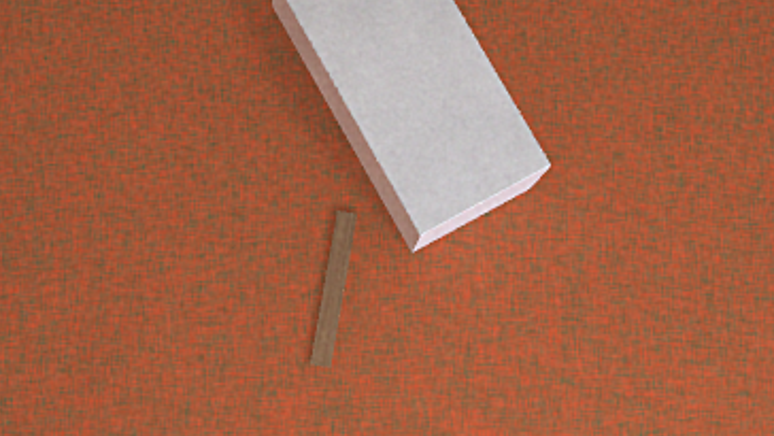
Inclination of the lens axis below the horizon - 78°
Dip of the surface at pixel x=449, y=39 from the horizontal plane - 0°
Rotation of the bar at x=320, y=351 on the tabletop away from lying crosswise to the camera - 81°
